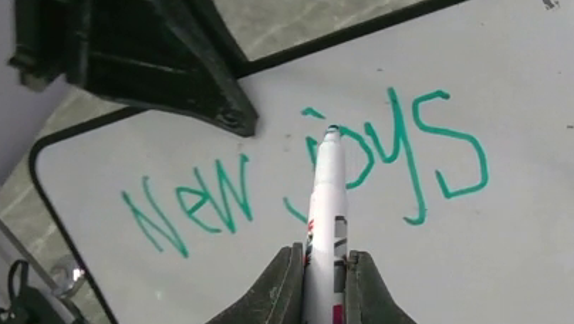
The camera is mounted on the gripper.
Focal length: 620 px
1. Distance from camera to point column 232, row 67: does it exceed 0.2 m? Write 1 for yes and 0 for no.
1
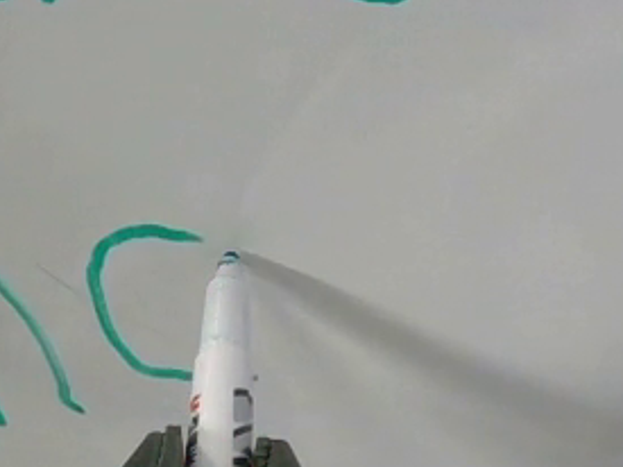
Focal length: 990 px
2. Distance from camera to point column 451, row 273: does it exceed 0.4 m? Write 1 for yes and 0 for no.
0
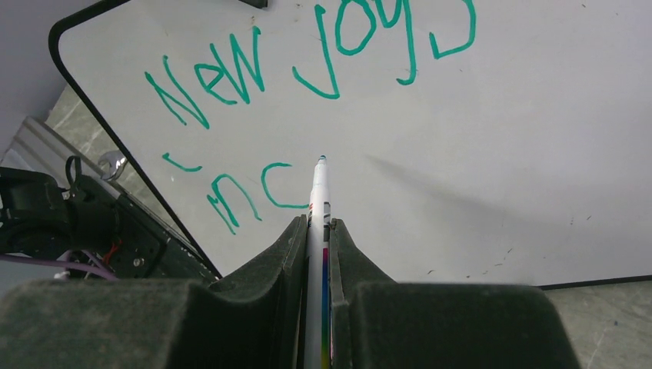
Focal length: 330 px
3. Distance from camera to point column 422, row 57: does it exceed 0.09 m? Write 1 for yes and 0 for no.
1
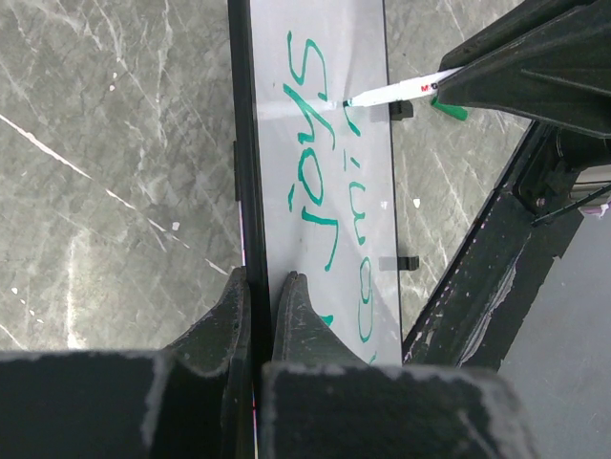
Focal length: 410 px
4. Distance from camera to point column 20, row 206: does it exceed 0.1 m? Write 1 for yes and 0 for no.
1
